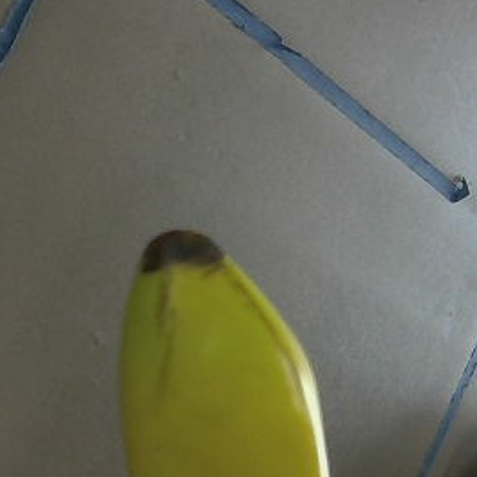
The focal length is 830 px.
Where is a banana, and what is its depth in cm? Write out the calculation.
Location: (227, 470)
Edge pixels: (123, 432), (320, 411)
Size in pixels = √((320 - 123)² + (432 - 411)²) = 198 px
True size ≈ 3.6 cm
Distance = focal length × true size / size in pixels = 830 × 3.6 / 198 = 15.1 cm
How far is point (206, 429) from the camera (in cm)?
14.5
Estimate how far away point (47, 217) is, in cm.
35.2
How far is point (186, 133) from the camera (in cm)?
38.6
